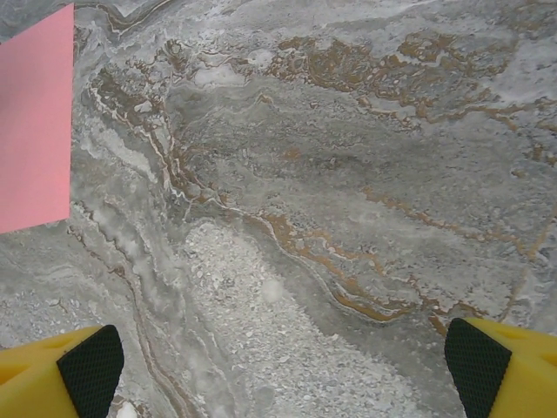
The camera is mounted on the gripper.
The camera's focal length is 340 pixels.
<question>need to line the fingers up with the pink paper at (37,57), which way, left or right?
A) left
B) right</question>
<answer>A</answer>
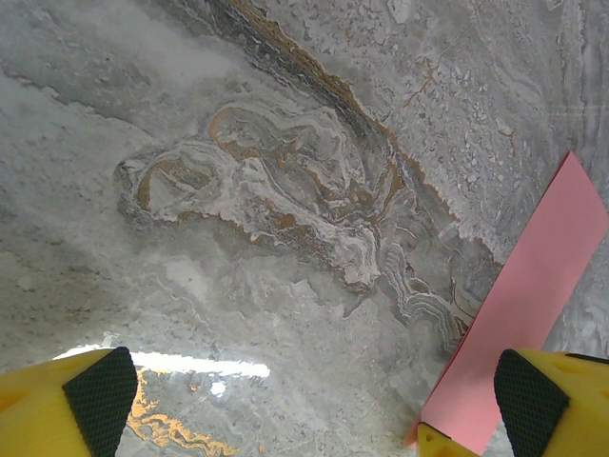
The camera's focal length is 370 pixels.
<question>need to line the fingers up with the pink paper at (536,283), which way, left or right?
A) left
B) right</question>
<answer>B</answer>
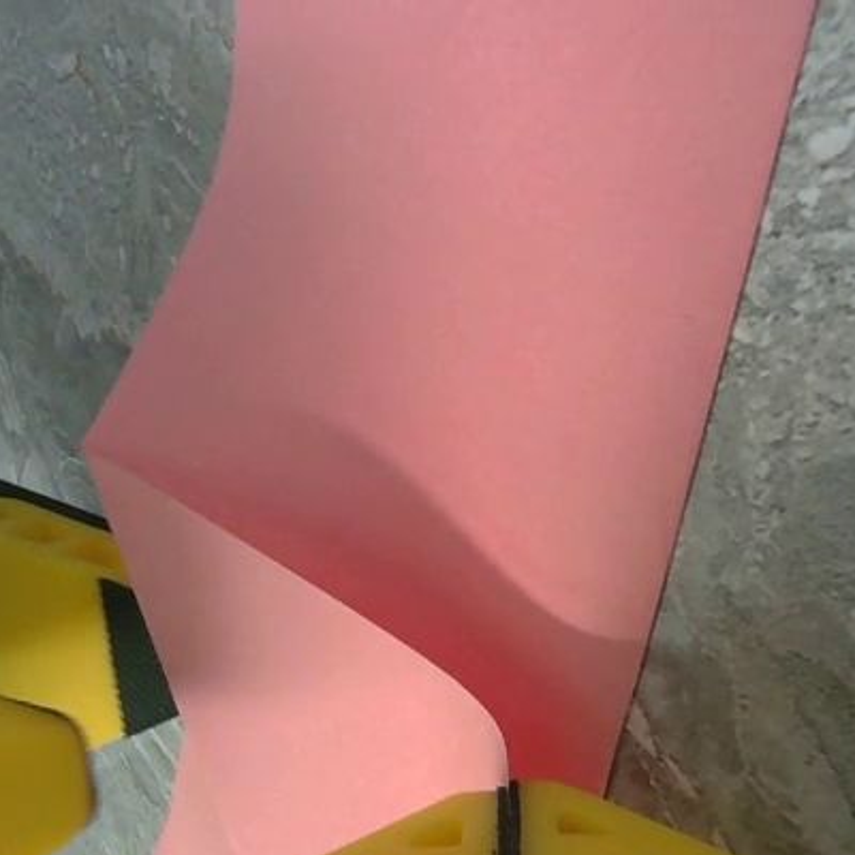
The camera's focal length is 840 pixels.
<question>need to line the fingers up with the salmon-pink paper sheet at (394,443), which way, left or right?
A) right
B) left</question>
<answer>B</answer>
